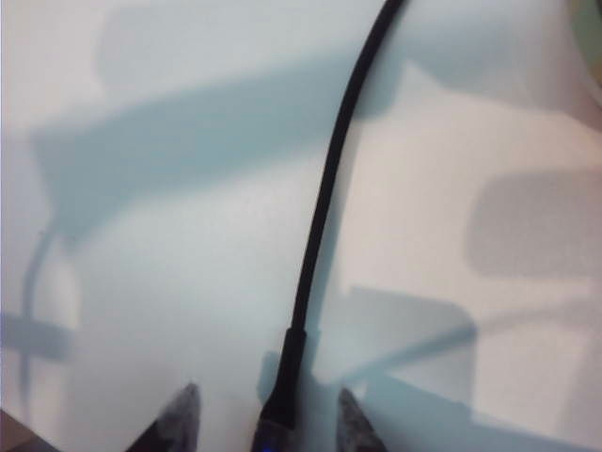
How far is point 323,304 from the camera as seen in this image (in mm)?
115

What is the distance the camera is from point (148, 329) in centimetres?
13.0

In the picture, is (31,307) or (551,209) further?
(31,307)

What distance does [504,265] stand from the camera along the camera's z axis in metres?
0.102

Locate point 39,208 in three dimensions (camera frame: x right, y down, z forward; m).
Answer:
(-0.086, -0.005, 0.138)

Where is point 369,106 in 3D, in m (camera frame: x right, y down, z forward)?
(0.016, -0.030, 0.108)

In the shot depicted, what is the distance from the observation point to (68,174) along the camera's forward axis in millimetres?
135

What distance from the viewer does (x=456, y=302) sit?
0.106 m

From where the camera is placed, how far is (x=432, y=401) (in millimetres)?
109

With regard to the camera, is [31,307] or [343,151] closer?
[343,151]

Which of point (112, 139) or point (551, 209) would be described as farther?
point (112, 139)

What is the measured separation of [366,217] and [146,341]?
3.04 inches

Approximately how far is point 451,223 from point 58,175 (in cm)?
11.9

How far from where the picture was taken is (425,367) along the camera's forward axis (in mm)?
109

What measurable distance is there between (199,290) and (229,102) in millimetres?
54

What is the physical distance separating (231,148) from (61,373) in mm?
94

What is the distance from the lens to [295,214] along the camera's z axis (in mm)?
115
